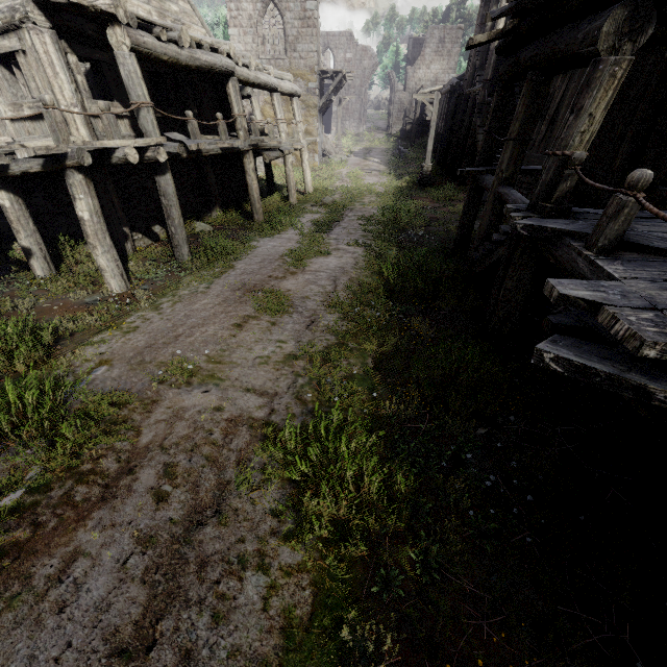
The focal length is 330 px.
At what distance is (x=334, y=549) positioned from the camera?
9.05 ft

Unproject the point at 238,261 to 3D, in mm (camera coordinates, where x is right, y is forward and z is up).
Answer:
(-2457, 8594, 1866)

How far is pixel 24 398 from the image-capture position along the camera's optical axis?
3.82 metres

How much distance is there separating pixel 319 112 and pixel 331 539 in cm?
3027

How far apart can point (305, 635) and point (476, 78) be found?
25642mm

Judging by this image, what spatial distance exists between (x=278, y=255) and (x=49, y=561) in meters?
7.56

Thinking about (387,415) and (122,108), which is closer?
(387,415)

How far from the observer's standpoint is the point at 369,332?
573 centimetres

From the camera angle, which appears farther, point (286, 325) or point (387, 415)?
point (286, 325)

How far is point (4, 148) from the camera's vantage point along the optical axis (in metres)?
6.84

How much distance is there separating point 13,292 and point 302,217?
910 cm

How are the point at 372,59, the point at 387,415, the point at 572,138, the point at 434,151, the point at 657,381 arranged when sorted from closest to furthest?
the point at 657,381 → the point at 387,415 → the point at 572,138 → the point at 434,151 → the point at 372,59

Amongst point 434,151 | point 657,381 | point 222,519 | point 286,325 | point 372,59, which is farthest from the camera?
point 372,59

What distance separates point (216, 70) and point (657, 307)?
12458mm

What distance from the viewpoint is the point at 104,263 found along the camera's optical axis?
7004 millimetres

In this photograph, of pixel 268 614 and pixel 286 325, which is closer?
pixel 268 614

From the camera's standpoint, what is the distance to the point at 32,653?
217 cm

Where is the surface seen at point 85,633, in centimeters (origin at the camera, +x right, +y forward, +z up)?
(-167, 225, -202)

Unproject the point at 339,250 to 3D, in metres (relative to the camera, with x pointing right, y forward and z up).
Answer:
(0.16, 9.59, 2.38)

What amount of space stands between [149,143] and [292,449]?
785cm

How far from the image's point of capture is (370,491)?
310 cm

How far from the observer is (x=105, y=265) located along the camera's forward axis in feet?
23.1

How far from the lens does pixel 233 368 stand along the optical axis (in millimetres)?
4824
